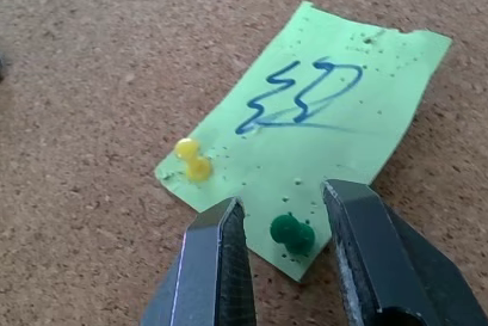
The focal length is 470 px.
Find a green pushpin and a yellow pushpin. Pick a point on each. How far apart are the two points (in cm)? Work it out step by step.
Green pushpin: at (291, 234), depth ≈ 11.7 cm
Yellow pushpin: at (192, 160), depth ≈ 13.4 cm
Offset in the image plane ≈ 3.2 cm
Depth offset = 13.4 - 11.7 = 1.7 cm
Total distance = √(offset in the image plane² + depth offset²) = √(3.2² + 1.7²) = 3.6 cm
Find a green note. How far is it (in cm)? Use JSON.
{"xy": [321, 118], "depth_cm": 13.9}
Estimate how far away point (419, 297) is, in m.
0.064
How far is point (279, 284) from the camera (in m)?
0.120
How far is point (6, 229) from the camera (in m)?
0.136
